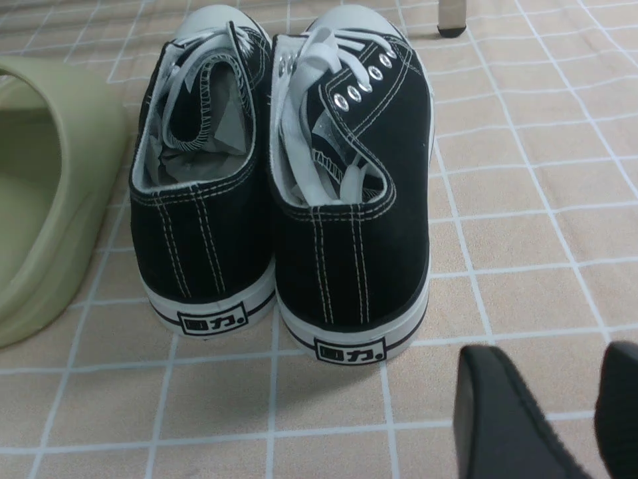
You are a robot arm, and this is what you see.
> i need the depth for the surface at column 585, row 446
23.5 cm.
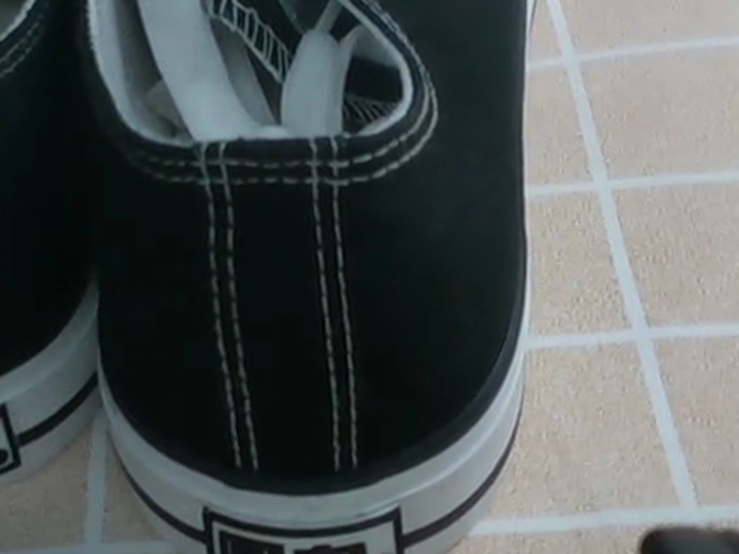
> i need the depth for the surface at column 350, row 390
24.3 cm.
